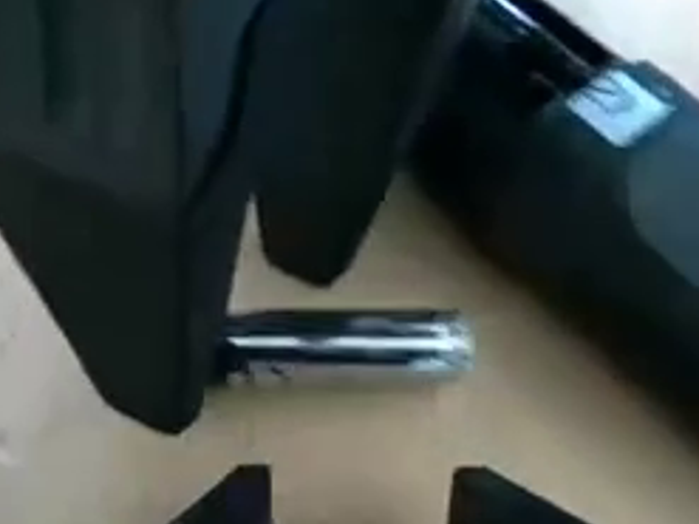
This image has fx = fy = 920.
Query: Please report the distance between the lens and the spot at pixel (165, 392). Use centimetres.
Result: Close to 10 cm.
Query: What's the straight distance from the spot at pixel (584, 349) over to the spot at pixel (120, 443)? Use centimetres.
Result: The distance is about 7 cm.
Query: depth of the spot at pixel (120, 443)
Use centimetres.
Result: It's about 11 cm away.
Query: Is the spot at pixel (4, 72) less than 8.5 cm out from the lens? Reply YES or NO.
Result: YES
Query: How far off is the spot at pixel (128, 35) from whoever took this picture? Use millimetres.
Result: Estimated at 62 mm.
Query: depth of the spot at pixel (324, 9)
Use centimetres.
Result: The depth is 11 cm.
